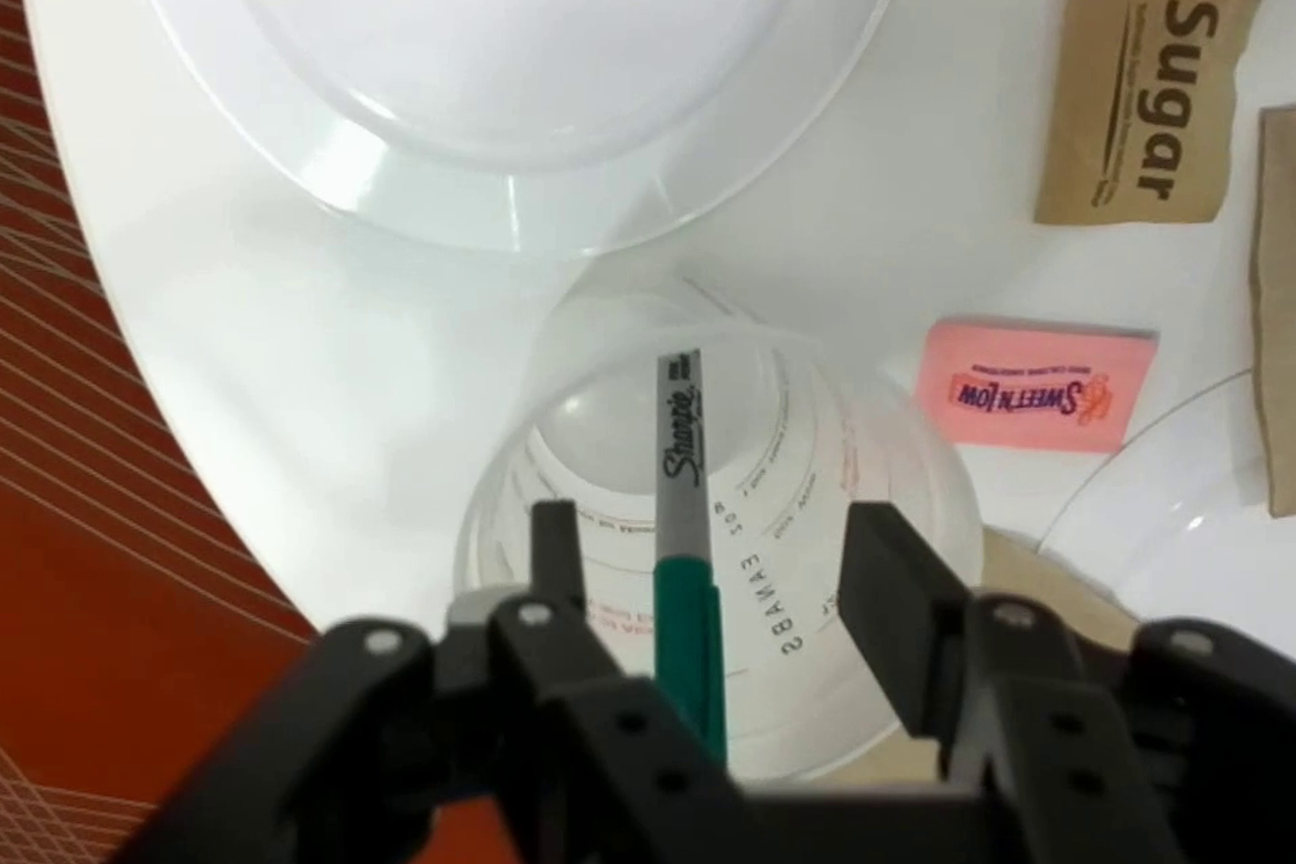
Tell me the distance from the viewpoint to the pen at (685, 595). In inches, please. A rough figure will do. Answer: ~8 inches.
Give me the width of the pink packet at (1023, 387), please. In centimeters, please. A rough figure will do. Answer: ~3 centimeters.
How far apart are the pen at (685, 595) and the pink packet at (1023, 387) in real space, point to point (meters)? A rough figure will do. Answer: ~0.14 meters.
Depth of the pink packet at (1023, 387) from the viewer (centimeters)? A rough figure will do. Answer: ~28 centimeters.
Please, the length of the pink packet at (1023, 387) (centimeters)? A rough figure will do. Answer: ~6 centimeters.
